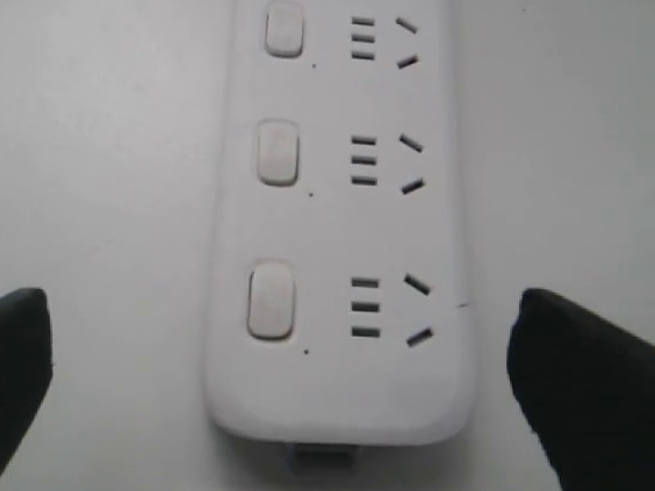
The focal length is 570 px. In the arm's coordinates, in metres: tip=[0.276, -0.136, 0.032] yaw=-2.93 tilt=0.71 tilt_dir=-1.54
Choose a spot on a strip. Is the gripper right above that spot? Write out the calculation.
Strip: pixel (342, 238)
Spot straight below the gripper: (273, 358)
Gap right in the image ≈ 0.019 m
Gap up in the image ≈ 0.032 m
Image right, in the arm's axes = (cos(yaw), sin(yaw)) = (cos(-2.93), sin(-2.93)) = (-0.978, -0.210)
Image up, in the arm's axes = (-sin(yaw), cos(yaw)) = (0.210, -0.978)
Move = gap right · image right + gap up · image up = 0.019 · (-0.978, -0.210) + 0.032 · (0.210, -0.978) = (-0.012, -0.035) m
New position = tip + move = (0.276, -0.136) + (-0.012, -0.035) = (0.264, -0.171) m
Length of the move = √((-0.012)² + (-0.035)²) = 0.037 m
Lined up (within 0.02 m)? 0.037 ≥ 0.02, so no
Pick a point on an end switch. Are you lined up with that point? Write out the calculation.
End switch: pixel (270, 301)
Spot straight below the gripper: (273, 358)
Gap right in the image ≈ -0.001 m
Gap up in the image ≈ 0.014 m
Image right, in the arm's axes = (cos(yaw), sin(yaw)) = (cos(-2.93), sin(-2.93)) = (-0.978, -0.210)
Image up, in the arm's axes = (-sin(yaw), cos(yaw)) = (0.210, -0.978)
Move = gap right · image right + gap up · image up = -0.001 · (-0.978, -0.210) + 0.014 · (0.210, -0.978) = (0.004, -0.013) m
New position = tip + move = (0.276, -0.136) + (0.004, -0.013) = (0.280, -0.149) m
Length of the move = √(0.004² + (-0.013)²) = 0.014 m
Lined up (within 0.02 m)? 0.014 < 0.02, so yes
